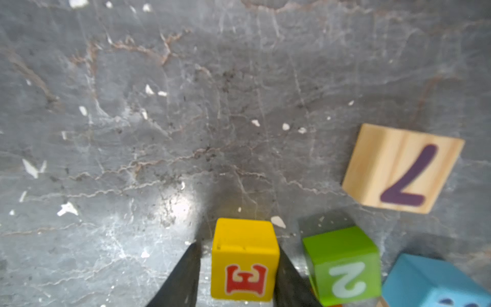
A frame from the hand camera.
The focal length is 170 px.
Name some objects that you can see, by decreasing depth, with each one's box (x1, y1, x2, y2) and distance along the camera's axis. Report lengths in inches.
- green block: [303, 226, 381, 306]; 3.1 in
- wooden block: [342, 124, 465, 214]; 2.6 in

